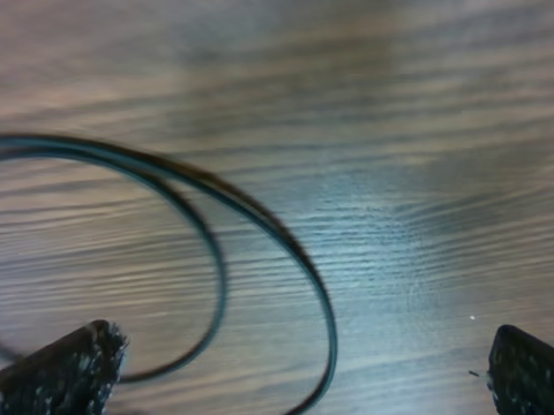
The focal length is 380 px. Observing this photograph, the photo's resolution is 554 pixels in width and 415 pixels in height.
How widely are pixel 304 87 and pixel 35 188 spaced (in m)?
0.125

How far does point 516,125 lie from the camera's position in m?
0.130

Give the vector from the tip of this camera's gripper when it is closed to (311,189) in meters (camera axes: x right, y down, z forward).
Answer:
(0.006, -0.042, 0.059)

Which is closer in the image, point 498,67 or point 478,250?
point 498,67

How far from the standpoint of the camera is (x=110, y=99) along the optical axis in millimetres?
146

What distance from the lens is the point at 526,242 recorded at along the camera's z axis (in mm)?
153

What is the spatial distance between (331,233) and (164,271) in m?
0.084

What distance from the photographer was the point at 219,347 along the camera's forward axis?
0.209 metres

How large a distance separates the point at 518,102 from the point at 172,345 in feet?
0.664

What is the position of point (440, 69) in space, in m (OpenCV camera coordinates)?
(0.057, -0.048, 0.125)

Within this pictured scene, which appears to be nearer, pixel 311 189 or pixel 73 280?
pixel 311 189

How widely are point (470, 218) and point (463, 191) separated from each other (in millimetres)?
14

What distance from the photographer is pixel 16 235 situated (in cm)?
18.5

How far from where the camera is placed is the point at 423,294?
174 mm

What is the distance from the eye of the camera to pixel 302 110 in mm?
138

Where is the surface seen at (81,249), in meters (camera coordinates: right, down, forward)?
(-0.092, 0.020, 0.185)

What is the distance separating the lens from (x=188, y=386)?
23.0cm

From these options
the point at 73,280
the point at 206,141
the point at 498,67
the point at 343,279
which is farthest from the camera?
the point at 73,280

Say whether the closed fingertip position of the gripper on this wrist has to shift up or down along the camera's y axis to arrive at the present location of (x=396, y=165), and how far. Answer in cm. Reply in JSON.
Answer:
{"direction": "up", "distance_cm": 5.1}

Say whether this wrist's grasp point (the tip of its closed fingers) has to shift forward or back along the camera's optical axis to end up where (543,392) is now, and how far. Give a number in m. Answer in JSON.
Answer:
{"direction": "back", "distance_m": 0.025}

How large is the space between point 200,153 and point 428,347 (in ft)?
0.496

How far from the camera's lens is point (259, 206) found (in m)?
0.161

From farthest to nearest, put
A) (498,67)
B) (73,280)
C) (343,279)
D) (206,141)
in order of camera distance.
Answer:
(73,280), (343,279), (206,141), (498,67)

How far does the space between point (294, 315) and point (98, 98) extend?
5.12 inches

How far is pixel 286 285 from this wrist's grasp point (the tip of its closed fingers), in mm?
87

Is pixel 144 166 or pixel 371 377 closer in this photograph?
pixel 144 166

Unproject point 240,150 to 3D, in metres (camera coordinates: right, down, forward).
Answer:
(-0.014, -0.023, 0.150)
